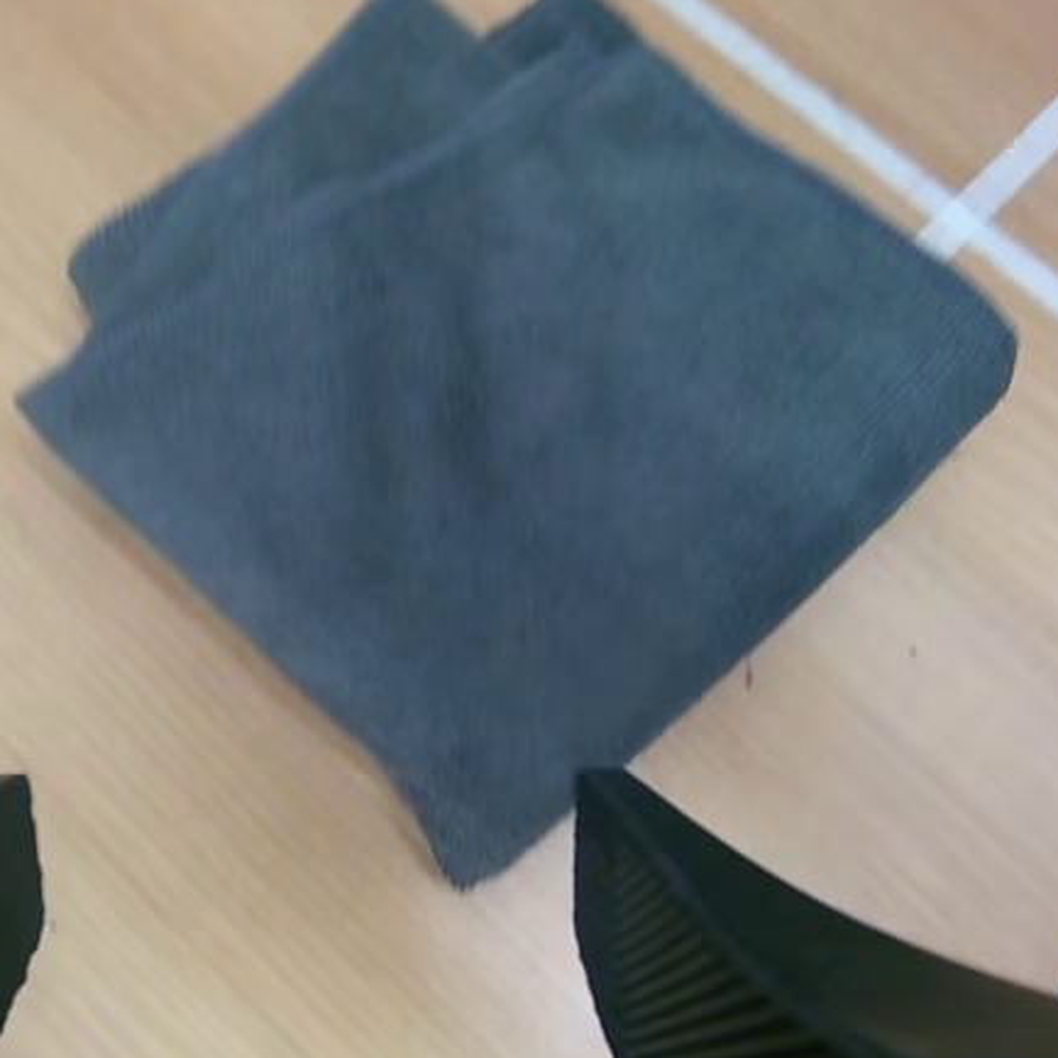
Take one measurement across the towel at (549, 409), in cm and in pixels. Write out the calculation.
Real size ≈ 18.9 cm
Opposite edges: (270, 107), (761, 638)
Size in the image = √((761 − 270)² + (638 − 107)²) = 723 px
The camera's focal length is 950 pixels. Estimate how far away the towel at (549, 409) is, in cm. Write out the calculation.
Depth = focal length × real size / size in the image = 950 × 18.9 / 723 = 24.8 cm
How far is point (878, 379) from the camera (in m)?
0.24
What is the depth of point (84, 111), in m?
0.28
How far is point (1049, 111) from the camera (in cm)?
30.4
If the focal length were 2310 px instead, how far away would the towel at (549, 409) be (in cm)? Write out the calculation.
Depth = focal length × real size / size in the image = 2310 × 18.9 / 723 = 60.4 cm
